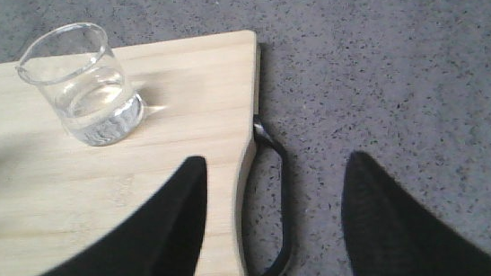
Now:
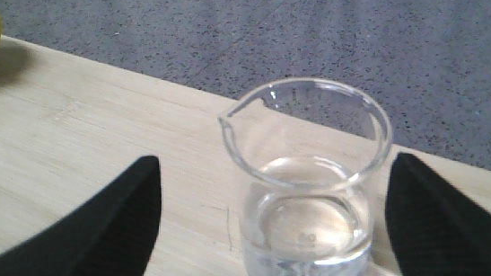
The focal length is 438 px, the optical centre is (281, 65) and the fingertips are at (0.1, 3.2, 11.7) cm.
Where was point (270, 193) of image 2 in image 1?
[73, 100]
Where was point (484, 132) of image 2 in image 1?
[220, 13]
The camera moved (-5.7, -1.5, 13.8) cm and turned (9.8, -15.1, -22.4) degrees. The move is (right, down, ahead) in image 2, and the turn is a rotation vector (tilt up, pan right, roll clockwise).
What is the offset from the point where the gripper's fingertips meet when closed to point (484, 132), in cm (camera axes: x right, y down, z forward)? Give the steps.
In image 1: (220, 13)
Lens distortion: small
With the camera's turn undone = (220, 13) rotated by (-9.8, 15.1, 22.4) degrees = (343, 90)
Parallax in x = 343 - 484 = -141 px
Pixels from centre = 343 - 281 = 62 px
Depth = (focal length × move right - pixels from centre × move ahead) / parallax = (438 × (-5.7) - 62 × 13.8) / (-141) = (-2496.6 - 855.6) / (-141) = -3352.2 / (-141) = 23.8 cm
Right of the camera = (x - centre x) × depth / focal length = (484 - 281) × 23.8 / 438 = 11.0 cm
Down from the camera = (y - centre y) × depth / focal length = (132 - 65) × 23.8 / 438 = 3.6 cm
Offset = (right, down, depth) - fingertips = (11.0, 3.6, 23.8) - (0.1, 3.2, 11.7) = (10.9, 0.4, 12.1) cm
Between the fingers? no
